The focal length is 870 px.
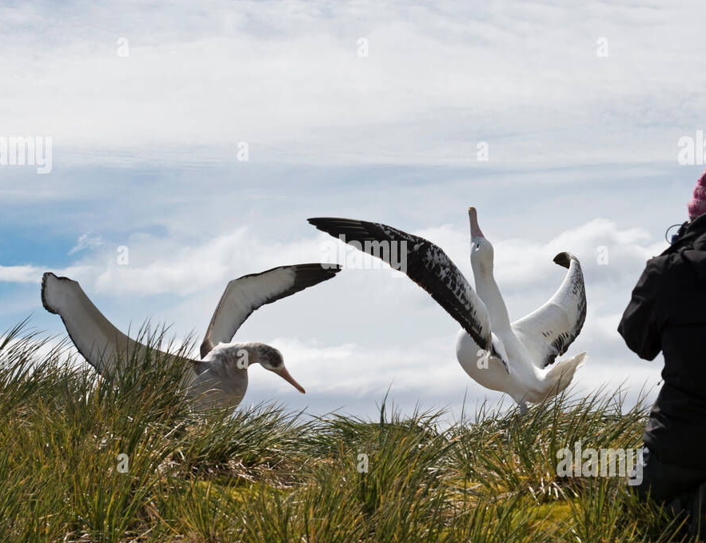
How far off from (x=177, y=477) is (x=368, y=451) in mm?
1527

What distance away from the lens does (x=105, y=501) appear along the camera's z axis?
18.0 feet

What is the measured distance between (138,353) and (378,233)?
257cm

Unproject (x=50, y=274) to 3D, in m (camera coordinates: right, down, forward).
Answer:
(-3.23, 0.04, 9.38)

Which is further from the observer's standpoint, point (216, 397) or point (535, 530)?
point (216, 397)

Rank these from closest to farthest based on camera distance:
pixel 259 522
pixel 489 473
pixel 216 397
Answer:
pixel 259 522 → pixel 489 473 → pixel 216 397

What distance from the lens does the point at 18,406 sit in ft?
24.8

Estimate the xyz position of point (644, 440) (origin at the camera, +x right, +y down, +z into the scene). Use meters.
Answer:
(1.72, 1.00, 5.13)

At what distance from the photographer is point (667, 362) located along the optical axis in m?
4.95

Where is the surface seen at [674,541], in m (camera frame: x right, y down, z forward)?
(1.89, 1.59, 5.07)

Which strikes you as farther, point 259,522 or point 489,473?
point 489,473

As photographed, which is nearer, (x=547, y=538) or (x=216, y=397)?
(x=547, y=538)

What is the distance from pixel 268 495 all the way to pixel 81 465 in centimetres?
125

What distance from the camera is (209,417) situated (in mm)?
7474

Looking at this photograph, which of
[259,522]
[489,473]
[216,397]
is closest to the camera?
[259,522]

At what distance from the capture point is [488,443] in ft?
22.2

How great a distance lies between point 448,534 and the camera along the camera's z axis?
15.3 feet

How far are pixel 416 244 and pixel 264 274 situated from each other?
9.04 feet

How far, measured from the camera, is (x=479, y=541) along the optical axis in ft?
14.9

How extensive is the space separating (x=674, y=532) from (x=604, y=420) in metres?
2.27

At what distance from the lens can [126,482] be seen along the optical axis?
574cm

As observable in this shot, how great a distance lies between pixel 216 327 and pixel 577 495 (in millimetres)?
5827

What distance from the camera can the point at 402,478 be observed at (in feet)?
17.2
